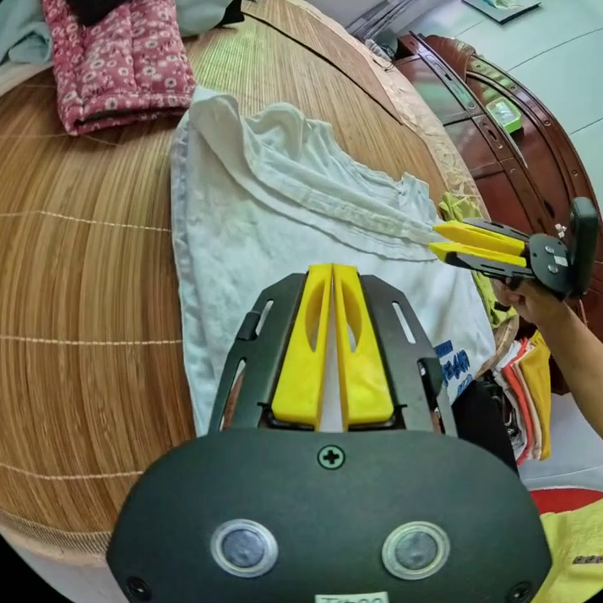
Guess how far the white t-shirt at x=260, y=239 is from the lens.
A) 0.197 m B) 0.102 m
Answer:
A)
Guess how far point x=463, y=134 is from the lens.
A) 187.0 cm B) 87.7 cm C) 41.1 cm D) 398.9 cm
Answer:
B)
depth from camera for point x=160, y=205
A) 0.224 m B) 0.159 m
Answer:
B)
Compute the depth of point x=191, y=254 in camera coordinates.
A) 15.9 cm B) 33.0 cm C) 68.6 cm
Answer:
A)
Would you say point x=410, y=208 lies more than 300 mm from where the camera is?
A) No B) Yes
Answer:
B)
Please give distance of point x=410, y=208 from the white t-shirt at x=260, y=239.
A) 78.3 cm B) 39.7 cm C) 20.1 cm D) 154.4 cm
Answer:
B)
